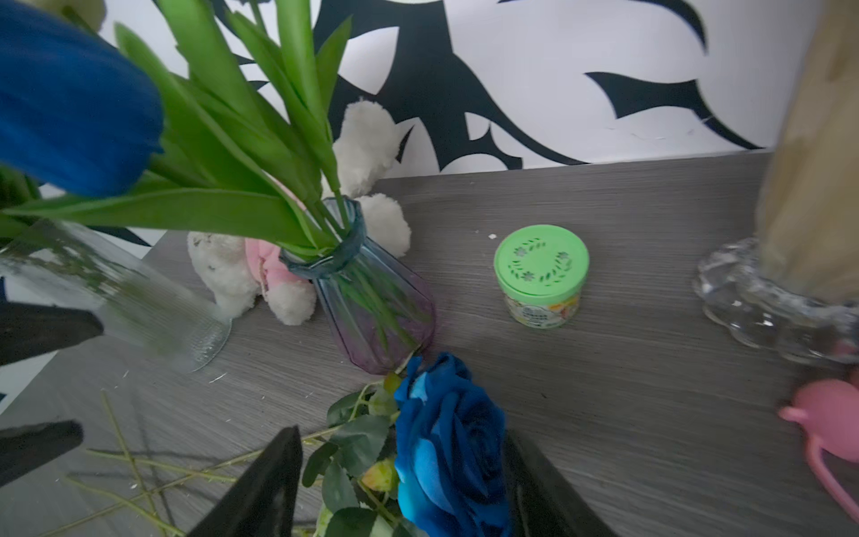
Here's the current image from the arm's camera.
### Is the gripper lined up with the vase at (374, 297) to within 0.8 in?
nope

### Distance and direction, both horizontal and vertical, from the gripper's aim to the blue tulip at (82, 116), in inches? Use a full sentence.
3 in to the left and 3 in up should do it.

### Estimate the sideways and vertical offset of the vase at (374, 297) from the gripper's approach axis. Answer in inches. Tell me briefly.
Go 1 in to the left and 1 in down.

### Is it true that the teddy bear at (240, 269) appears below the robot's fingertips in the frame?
Nope.

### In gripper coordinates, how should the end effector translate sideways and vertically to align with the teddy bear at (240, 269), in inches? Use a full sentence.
The gripper should go 8 in to the left and 3 in down.

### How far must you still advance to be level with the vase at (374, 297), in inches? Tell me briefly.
Still 5 in.

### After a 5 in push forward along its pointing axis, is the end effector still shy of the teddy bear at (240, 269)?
yep

